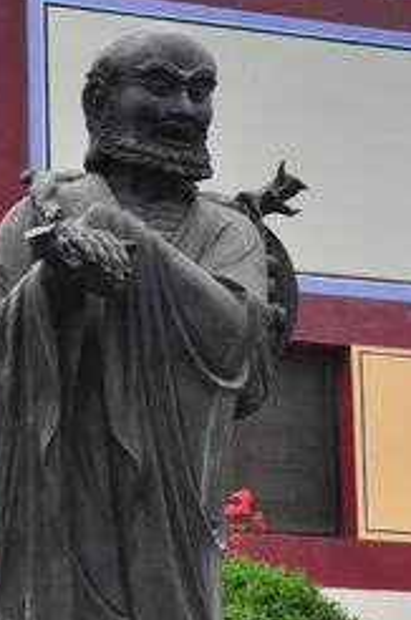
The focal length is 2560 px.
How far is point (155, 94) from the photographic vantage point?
6.48 metres

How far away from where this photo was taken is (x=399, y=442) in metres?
15.3

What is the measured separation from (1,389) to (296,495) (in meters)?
9.10

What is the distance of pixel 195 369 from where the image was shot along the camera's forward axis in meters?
6.20

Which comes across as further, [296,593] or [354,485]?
[354,485]

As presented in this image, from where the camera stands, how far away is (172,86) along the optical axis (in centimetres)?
649

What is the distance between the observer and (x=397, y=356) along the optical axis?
50.6 feet

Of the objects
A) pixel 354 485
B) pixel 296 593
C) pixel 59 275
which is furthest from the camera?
pixel 354 485

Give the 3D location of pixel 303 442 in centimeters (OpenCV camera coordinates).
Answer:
(59, 79, 1527)

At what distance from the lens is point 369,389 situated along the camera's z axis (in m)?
15.3

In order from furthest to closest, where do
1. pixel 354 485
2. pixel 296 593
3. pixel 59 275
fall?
pixel 354 485 > pixel 296 593 > pixel 59 275

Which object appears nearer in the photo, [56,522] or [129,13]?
[56,522]

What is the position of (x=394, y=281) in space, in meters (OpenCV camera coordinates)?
(1.15, -0.17, 15.61)

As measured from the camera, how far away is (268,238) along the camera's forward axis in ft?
22.1

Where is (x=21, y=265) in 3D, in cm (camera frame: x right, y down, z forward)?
(-46, -11, 639)

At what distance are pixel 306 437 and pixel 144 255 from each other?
363 inches

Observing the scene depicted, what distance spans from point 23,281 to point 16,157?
8.74 meters

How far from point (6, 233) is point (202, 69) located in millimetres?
650

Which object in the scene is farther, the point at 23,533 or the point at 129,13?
the point at 129,13

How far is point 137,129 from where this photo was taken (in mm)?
6472

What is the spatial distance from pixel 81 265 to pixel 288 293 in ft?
3.40

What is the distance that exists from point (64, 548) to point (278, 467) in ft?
30.0

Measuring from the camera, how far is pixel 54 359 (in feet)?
19.9
